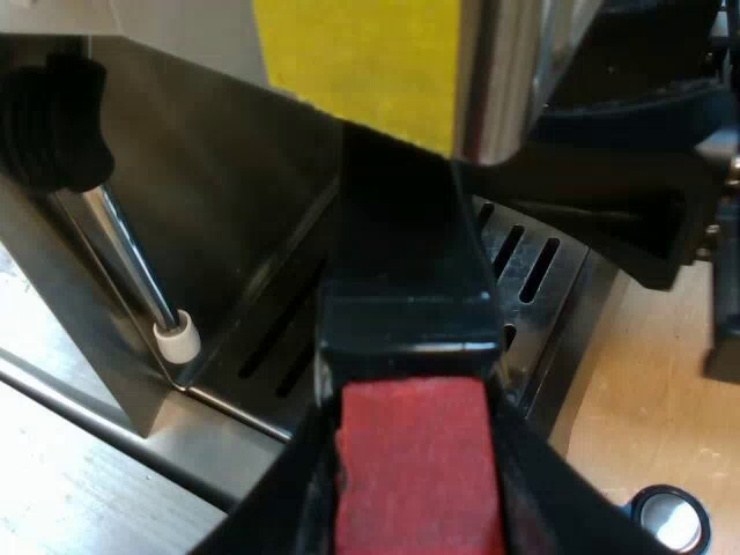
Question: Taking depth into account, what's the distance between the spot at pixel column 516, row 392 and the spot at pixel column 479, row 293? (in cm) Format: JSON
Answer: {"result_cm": 16.4}

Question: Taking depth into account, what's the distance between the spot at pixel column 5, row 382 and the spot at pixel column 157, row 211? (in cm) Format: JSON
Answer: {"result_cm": 11.3}

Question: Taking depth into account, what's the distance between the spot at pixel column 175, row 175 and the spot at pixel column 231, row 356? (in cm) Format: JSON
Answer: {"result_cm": 7.9}

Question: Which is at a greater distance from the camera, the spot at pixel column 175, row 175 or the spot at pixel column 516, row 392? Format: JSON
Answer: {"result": "spot at pixel column 516, row 392"}

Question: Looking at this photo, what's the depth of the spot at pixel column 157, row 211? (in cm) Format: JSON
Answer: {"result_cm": 20.6}

